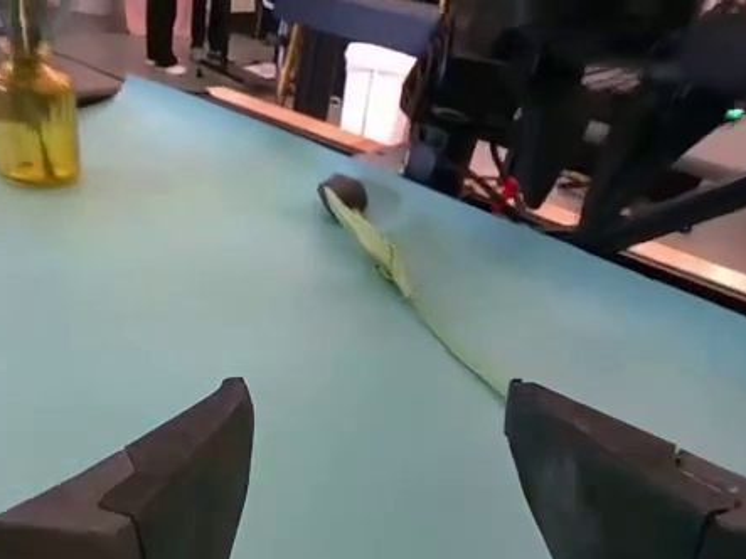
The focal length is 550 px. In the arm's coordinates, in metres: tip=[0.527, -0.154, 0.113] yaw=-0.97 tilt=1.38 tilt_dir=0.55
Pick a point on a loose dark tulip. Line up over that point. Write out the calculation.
Loose dark tulip: pixel (347, 194)
Spot straight below the gripper: below the picture
Error right in the picture ~ 0.017 m
Error up in the picture ~ 0.338 m
Picture right, in the arm's axes = (cos(yaw), sin(yaw)) = (cos(-0.97), sin(-0.97)) = (0.565, -0.825)
Picture up, in the arm's axes = (-sin(yaw), cos(yaw)) = (0.825, 0.565)
Move = error right * picture right + error up * picture up = 0.017 * (0.565, -0.825) + 0.338 * (0.825, 0.565) = (0.288, 0.177) m
Goal = tip + move = (0.527, -0.154) + (0.288, 0.177) = (0.815, 0.023) m
Length of the move = sqrt(0.288**2 + 0.177**2) = 0.338 m
Already lined up (within 0.02 m)? 0.338 >= 0.02, so no
